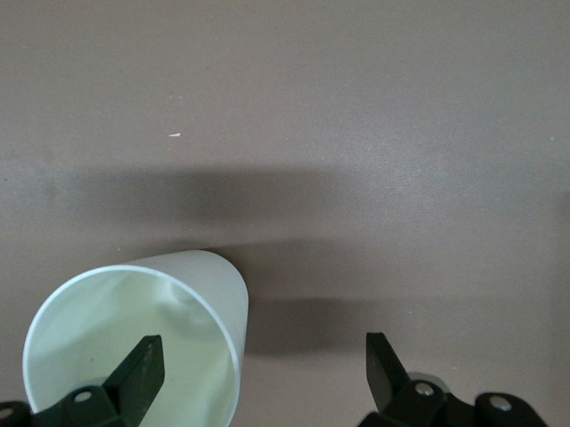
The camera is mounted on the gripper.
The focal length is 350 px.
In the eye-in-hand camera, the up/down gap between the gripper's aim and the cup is 1.8 centimeters up.
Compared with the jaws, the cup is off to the left.
